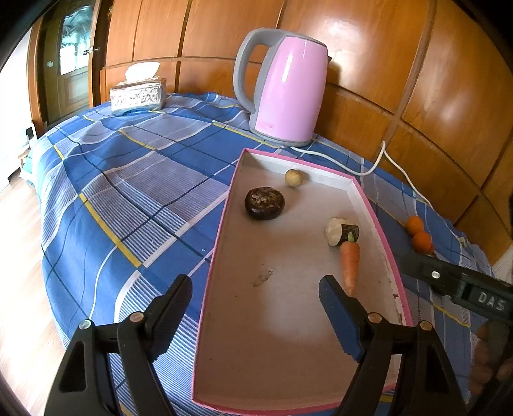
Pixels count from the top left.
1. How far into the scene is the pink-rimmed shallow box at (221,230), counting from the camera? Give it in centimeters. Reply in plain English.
From where the picture was taken, the pink-rimmed shallow box at (221,230) is about 17.2cm away.
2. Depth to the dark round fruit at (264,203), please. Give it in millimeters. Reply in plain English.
The dark round fruit at (264,203) appears at a camera distance of 210mm.
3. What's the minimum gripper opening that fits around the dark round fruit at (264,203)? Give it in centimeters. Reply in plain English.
The dark round fruit at (264,203) is roughly 4.5cm across.
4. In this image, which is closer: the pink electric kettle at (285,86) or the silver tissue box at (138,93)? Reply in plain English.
Between the pink electric kettle at (285,86) and the silver tissue box at (138,93), the lens is nearest to the pink electric kettle.
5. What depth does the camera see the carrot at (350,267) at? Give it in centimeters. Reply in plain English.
The distance between the lens and the carrot at (350,267) is 17.6cm.
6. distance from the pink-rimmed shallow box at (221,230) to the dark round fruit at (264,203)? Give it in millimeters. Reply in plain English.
The real-world distance between the pink-rimmed shallow box at (221,230) and the dark round fruit at (264,203) is approximately 62mm.
